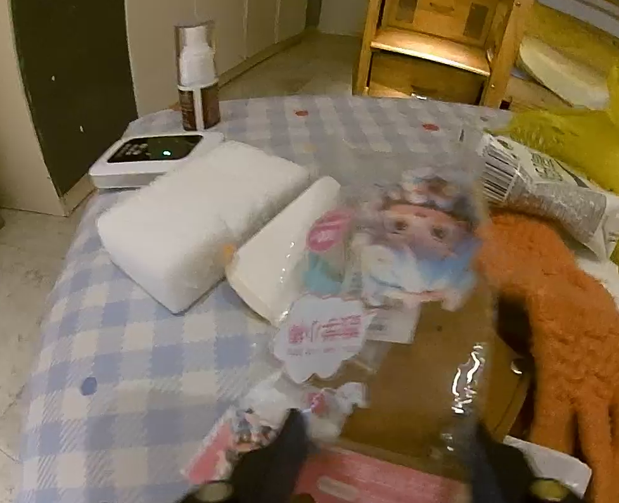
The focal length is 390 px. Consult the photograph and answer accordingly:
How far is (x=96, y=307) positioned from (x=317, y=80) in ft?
5.460

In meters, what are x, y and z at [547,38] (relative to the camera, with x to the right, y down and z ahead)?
(1.118, -1.176, 1.524)

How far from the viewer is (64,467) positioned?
4.71 inches

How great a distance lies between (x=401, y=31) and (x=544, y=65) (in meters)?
0.593

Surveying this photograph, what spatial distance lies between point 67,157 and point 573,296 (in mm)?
1108

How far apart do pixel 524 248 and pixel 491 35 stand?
149.4 cm

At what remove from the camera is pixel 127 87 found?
102.1 cm

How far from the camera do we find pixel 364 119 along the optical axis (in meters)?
0.334

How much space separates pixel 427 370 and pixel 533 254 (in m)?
0.095

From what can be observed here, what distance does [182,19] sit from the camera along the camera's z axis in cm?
114.2

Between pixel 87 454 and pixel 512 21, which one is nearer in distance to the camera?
pixel 87 454

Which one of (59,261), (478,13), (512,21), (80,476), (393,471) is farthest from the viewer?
(478,13)

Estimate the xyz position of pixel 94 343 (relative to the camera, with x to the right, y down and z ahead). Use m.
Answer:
(-0.105, 0.038, 0.164)

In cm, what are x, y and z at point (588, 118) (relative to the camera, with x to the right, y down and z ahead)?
(16.6, -9.3, 18.9)

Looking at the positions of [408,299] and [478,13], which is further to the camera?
[478,13]

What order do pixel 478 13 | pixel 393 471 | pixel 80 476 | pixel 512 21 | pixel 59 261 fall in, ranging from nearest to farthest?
pixel 393 471, pixel 80 476, pixel 59 261, pixel 512 21, pixel 478 13

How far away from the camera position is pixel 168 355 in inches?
6.25

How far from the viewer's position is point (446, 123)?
0.343 metres

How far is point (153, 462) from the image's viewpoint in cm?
12.4

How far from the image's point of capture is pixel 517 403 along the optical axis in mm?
113

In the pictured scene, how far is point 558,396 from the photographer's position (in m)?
0.106

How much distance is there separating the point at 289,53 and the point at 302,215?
2103mm

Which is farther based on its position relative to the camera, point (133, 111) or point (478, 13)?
point (478, 13)
